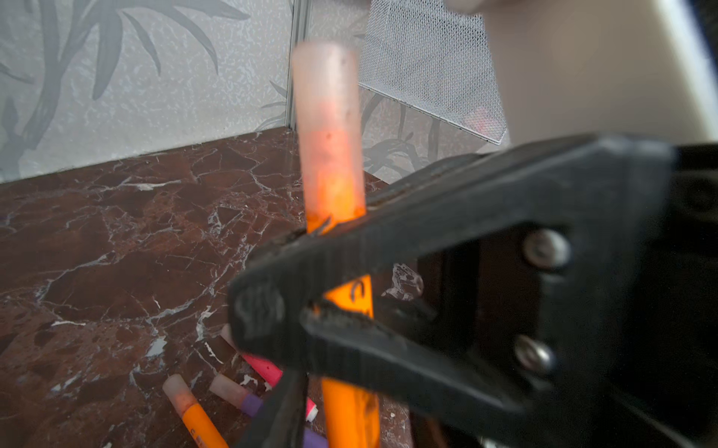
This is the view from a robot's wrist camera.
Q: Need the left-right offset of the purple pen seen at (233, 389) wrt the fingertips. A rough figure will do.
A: left: 0.04 m
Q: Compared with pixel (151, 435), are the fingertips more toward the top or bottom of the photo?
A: top
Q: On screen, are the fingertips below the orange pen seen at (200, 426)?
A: no
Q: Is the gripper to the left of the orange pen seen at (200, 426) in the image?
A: no
